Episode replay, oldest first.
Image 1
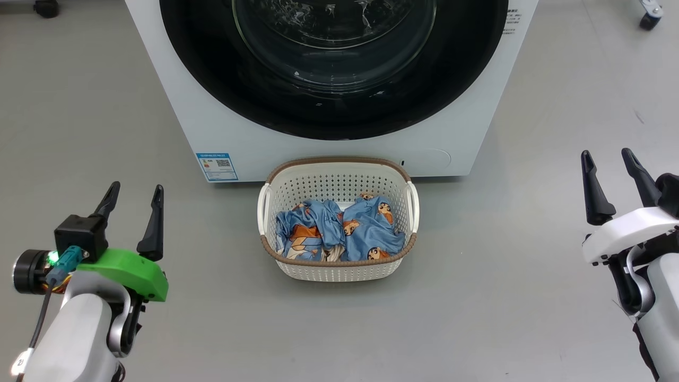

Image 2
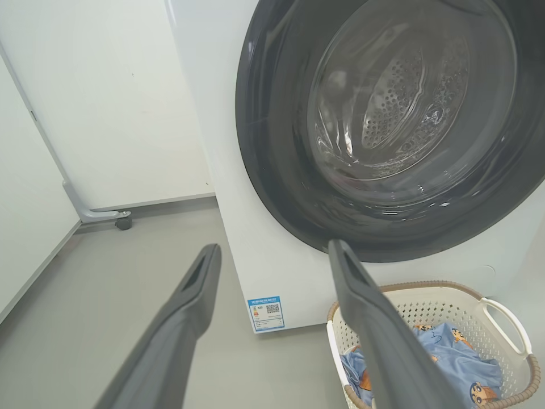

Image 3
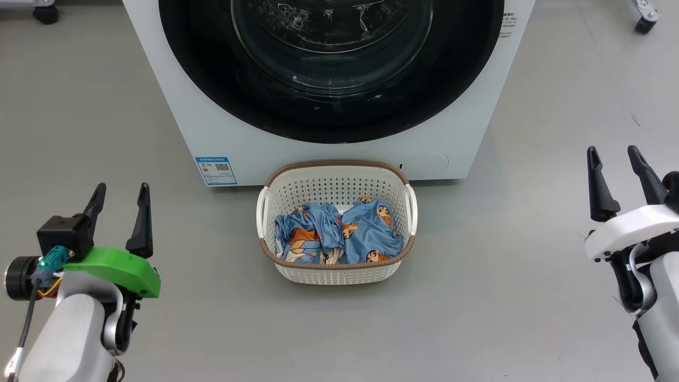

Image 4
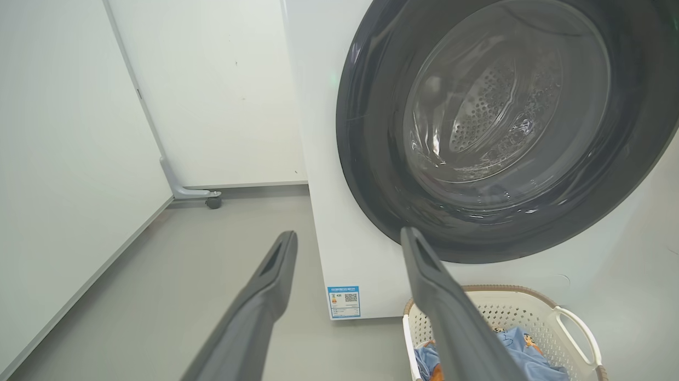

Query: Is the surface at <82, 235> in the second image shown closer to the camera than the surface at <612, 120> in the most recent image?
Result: Nope
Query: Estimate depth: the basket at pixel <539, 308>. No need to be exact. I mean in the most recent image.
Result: 19 inches
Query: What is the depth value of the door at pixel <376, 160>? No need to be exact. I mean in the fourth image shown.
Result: 16 inches
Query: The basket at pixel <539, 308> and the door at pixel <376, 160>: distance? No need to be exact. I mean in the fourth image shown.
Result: 17 inches
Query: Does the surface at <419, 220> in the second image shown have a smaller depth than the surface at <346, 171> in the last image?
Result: Nope
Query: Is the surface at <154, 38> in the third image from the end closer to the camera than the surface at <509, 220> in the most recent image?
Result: Nope
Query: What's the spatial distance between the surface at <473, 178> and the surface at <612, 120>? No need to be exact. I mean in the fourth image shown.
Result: 8 inches
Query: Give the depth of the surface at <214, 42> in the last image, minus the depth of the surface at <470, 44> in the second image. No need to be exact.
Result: 18 inches
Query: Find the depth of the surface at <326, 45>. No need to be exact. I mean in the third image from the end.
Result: 13 inches
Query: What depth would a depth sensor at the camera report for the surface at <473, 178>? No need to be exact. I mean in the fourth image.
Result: 19 inches
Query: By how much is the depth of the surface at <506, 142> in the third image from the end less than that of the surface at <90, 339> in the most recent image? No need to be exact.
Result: 8 inches
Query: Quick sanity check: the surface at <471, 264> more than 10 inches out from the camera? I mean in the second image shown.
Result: Yep
